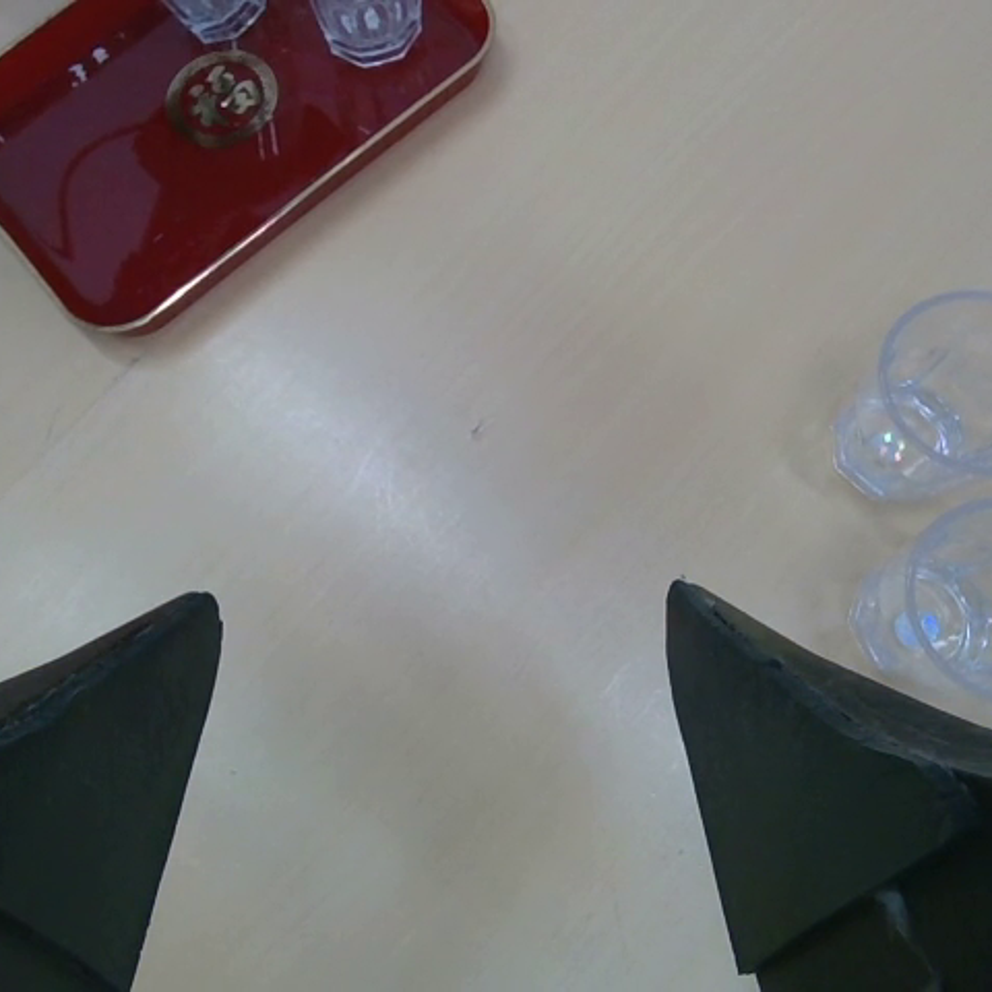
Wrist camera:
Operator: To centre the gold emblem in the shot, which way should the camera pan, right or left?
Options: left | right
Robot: left
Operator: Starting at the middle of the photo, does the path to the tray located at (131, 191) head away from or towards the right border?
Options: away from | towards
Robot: away from
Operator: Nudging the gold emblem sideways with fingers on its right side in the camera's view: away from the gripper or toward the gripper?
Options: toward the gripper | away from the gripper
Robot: away from the gripper
